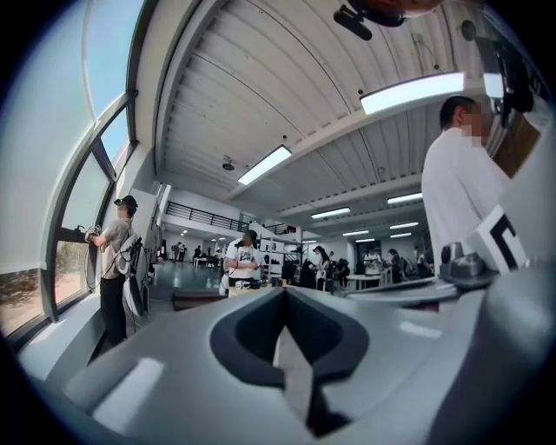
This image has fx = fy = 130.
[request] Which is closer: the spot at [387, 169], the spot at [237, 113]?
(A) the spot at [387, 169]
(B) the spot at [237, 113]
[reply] (B)
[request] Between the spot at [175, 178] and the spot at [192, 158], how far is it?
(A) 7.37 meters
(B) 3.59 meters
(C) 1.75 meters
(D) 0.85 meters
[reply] (D)
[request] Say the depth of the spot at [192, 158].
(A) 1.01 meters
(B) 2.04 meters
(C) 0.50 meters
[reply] (B)
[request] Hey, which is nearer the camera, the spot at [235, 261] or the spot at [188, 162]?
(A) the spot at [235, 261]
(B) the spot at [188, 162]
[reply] (A)
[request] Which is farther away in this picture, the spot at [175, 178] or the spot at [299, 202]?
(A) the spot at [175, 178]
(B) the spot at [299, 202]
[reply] (B)
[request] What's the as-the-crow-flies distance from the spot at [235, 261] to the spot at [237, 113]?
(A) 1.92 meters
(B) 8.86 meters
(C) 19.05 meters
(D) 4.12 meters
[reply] (A)
